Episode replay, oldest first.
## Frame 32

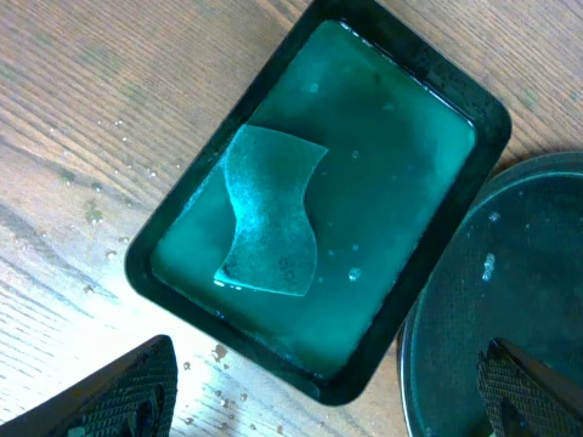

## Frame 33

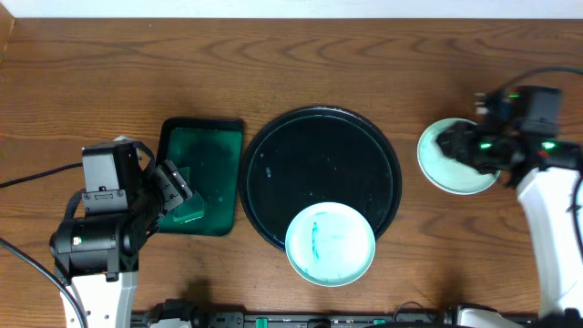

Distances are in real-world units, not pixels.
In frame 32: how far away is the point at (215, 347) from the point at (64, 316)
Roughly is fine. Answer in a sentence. From the point at (64, 316) to the point at (215, 347) it is 4 inches.
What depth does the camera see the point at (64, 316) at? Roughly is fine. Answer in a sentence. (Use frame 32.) The camera is separated from the point at (64, 316) by 12 inches.
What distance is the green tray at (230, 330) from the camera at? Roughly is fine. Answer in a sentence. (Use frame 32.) The distance from the camera to the green tray at (230, 330) is 12 inches.
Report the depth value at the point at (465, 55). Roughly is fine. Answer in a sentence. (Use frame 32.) The distance from the camera to the point at (465, 55) comes out to 14 inches.
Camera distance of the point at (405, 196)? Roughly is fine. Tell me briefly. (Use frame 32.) The depth of the point at (405, 196) is 13 inches.
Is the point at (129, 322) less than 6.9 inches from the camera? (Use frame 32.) No
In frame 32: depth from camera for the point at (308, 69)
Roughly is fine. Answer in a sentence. Seen from the camera, the point at (308, 69) lies at a depth of 13 inches.
